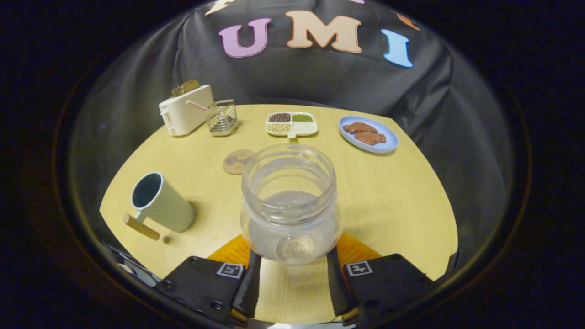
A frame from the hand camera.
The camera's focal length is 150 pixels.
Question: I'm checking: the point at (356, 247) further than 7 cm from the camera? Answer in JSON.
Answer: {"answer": true}

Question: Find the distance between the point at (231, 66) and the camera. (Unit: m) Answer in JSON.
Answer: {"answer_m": 0.562}

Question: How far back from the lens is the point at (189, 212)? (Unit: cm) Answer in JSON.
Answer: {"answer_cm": 21.2}

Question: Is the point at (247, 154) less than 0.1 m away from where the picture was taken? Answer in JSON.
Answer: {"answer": false}

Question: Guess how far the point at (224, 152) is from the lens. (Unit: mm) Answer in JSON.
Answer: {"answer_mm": 359}

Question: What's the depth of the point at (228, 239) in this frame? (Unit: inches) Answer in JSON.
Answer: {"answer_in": 8.1}

